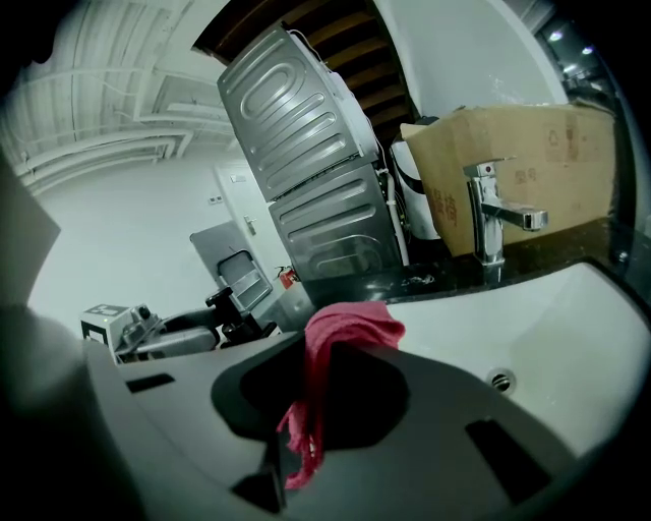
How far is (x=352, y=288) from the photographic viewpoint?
0.332 metres

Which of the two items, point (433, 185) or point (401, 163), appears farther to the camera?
point (401, 163)

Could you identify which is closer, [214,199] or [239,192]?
[214,199]

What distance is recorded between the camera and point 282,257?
8.660 ft

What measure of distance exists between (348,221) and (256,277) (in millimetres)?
1683

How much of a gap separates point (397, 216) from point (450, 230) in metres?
0.185

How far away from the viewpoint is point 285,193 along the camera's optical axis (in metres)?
0.640

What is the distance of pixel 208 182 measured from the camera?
1.746 m

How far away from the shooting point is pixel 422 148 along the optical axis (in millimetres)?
367

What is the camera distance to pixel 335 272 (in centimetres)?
70.1

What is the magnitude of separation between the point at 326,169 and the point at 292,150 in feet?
0.538

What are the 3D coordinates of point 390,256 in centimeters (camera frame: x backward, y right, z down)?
(-56.8, 28.4, -1.0)

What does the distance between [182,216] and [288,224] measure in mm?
1695

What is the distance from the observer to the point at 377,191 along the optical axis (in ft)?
1.591

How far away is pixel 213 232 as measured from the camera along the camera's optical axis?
158.5cm

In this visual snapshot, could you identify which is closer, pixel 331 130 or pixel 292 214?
pixel 331 130

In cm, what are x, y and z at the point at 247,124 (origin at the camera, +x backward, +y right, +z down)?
(-53.4, -31.8, -61.8)

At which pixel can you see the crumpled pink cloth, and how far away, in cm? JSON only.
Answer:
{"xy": [346, 327], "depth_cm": 9.4}
